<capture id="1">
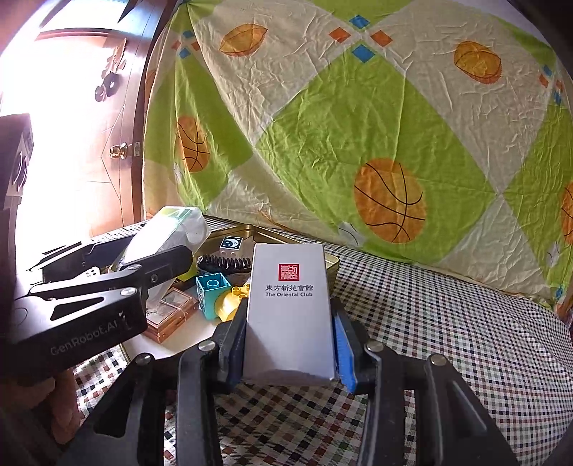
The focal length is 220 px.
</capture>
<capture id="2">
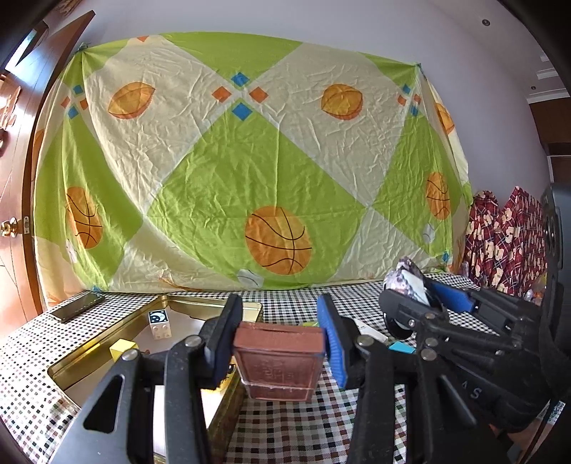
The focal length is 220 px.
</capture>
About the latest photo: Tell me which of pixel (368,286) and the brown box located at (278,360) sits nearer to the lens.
the brown box located at (278,360)
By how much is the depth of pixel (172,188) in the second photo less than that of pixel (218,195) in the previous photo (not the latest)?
114 millimetres
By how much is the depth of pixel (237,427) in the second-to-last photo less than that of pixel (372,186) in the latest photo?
405 millimetres
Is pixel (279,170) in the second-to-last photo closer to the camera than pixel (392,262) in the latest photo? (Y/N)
Y
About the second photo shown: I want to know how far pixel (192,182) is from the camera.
442 millimetres
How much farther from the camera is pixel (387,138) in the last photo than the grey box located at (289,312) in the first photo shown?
420 millimetres
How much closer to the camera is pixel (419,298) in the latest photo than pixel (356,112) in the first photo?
231 millimetres
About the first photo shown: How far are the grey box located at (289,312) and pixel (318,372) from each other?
32 millimetres
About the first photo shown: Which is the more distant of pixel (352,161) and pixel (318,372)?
pixel (352,161)
